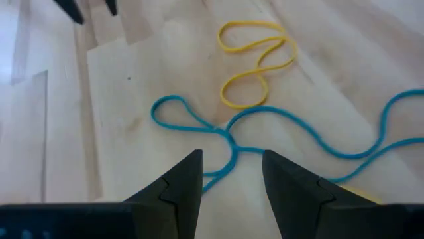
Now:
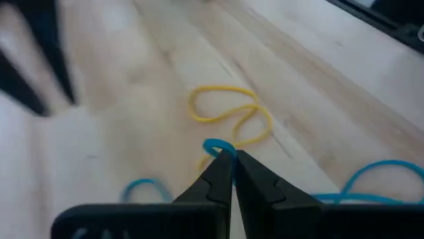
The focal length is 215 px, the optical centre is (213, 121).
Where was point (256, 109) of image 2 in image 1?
[283, 40]
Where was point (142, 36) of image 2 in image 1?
out of view
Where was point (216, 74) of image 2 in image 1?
[248, 11]
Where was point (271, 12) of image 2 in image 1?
out of view
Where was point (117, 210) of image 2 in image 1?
on the gripper
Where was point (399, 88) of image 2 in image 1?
out of view
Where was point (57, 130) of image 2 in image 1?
[103, 57]
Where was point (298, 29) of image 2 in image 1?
out of view
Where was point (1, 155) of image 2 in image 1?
[60, 75]
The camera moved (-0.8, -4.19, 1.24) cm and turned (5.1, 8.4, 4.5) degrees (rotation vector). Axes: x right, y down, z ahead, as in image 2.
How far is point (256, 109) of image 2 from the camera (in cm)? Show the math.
In image 1: (283, 40)
Lens distortion: small
Without the rotation = (283, 40) rotated by (-5.1, -8.4, -4.5) degrees = (243, 60)
Shift in y = 60 − 109 = -49 px
Pixels from centre = 60 − 121 = -61 px
Depth = (focal length × move down − pixels from centre × move ahead) / shift = (215 × (-4.19) − (-61) × 1.24) / (-49) = (-900.85 − (-75.64)) / (-49) = -825.21 / (-49) = 16.8 cm
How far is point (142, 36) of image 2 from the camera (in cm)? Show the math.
In image 1: out of view, so can't triangulate
Depth ≈ 23.7 cm
